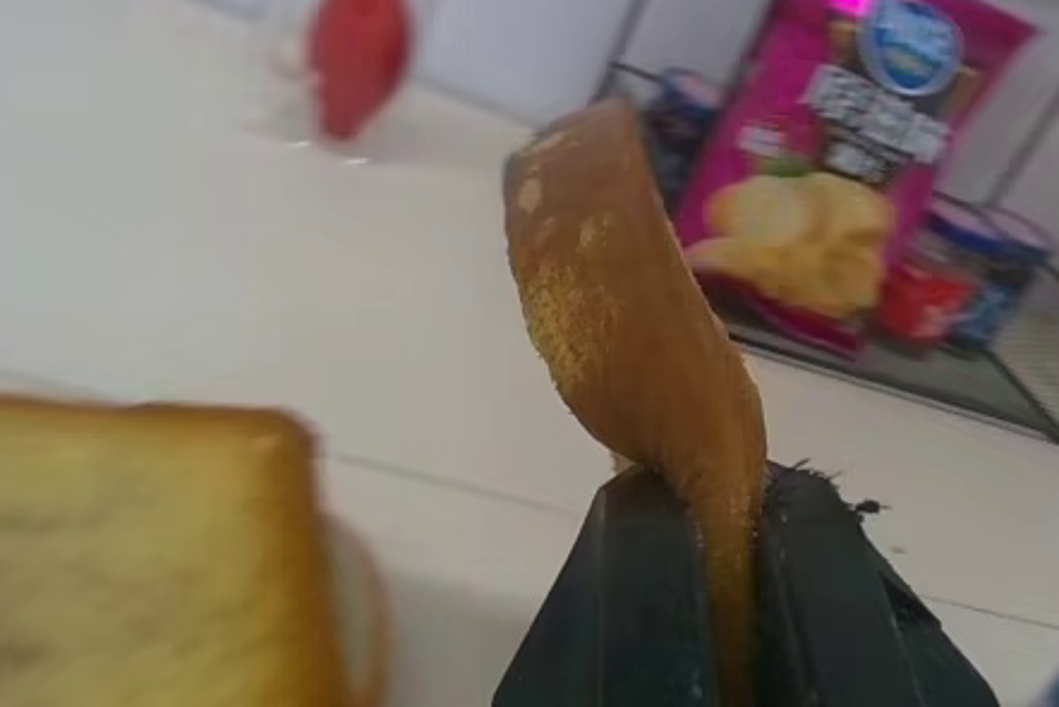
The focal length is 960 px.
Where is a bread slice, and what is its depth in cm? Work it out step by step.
Pixel: (631, 305)
Edges: (595, 435), (746, 369)
Apparent size = √((746 − 595)² + (435 − 369)²) = 165 px
Physical size ≈ 1.5 cm
Depth = focal length × physical size / apparent size = 960 × 1.5 / 165 = 8.7 cm
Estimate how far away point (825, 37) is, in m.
0.430
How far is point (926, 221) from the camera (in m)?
0.535
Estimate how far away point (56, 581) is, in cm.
16.3
